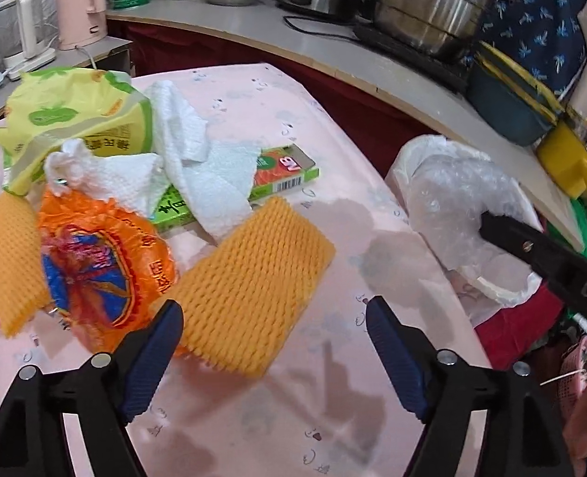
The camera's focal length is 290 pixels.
Operator: How far into the scene is the table seen at <271, 455>, counting from the camera (cm)?
Robot: 14.0
Operator: Could you estimate how far point <392, 19> is from the camera (cm)?
Robot: 46.3
Operator: checking depth order, point <360, 384> or point <337, 82> nearer the camera?
Robot: point <360, 384>
Operator: Check whether the distance from the camera to point <68, 59> exceeds 90cm.
Robot: nope
